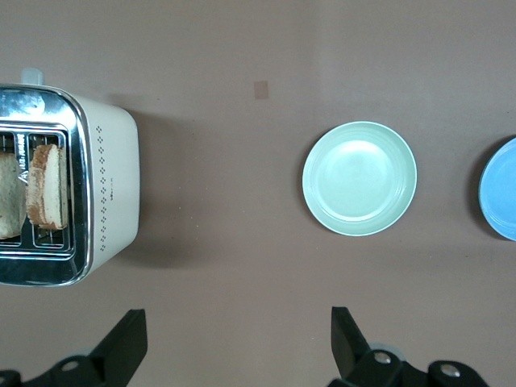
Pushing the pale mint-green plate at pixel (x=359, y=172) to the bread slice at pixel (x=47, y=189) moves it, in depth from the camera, closer
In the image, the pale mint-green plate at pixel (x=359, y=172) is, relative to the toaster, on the right.
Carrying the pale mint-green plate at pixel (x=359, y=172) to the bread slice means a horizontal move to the left in the frame.
